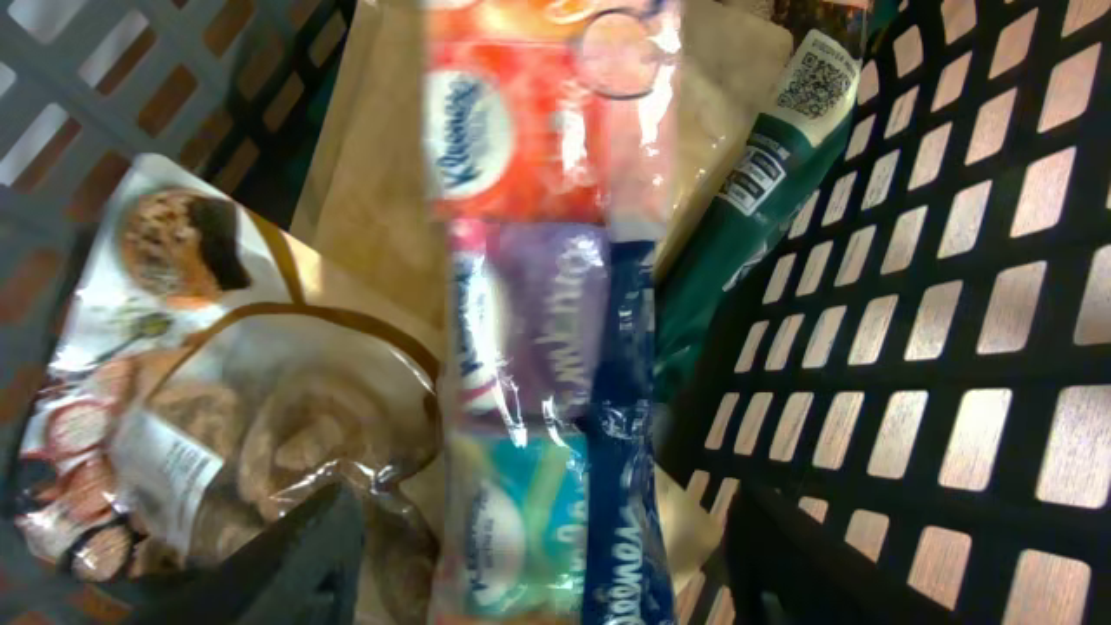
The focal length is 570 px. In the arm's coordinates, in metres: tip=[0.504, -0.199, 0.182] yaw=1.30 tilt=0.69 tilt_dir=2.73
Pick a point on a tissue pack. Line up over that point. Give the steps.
Tissue pack: at (528, 297)
Spot straight below the gripper: (528, 491)
Offset right in the picture ≈ -0.002 m
Offset up in the picture ≈ 0.047 m
Picture right, in the arm's axes = (cos(yaw), sin(yaw)) = (cos(1.30), sin(1.30)) = (0.267, 0.964)
Picture up, in the arm's axes = (-sin(yaw), cos(yaw)) = (-0.964, 0.267)
Move = offset right · picture right + offset up · picture up = -0.002 · (0.267, 0.964) + 0.047 · (-0.964, 0.267) = (-0.046, 0.011) m
New position = tip + move = (0.504, -0.199) + (-0.046, 0.011) = (0.458, -0.188) m
Length of the move = √((-0.046)² + 0.011²) = 0.047 m
Lined up already (within 0.02 m)? 0.047 ≥ 0.02, so no
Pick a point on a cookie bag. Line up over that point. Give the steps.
Cookie bag: at (191, 400)
Spot straight below the gripper: (528, 491)
Offset right in the picture ≈ -0.111 m
Offset up in the picture ≈ 0.024 m
Picture right, in the arm's axes = (cos(yaw), sin(yaw)) = (cos(1.30), sin(1.30)) = (0.267, 0.964)
Picture up, in the arm's axes = (-sin(yaw), cos(yaw)) = (-0.964, 0.267)
Move = offset right · picture right + offset up · picture up = -0.111 · (0.267, 0.964) + 0.024 · (-0.964, 0.267) = (-0.053, -0.101) m
New position = tip + move = (0.504, -0.199) + (-0.053, -0.101) = (0.451, -0.300) m
Length of the move = √((-0.053)² + (-0.101)²) = 0.114 m
Lined up already (within 0.02 m)? 0.114 ≥ 0.02, so no
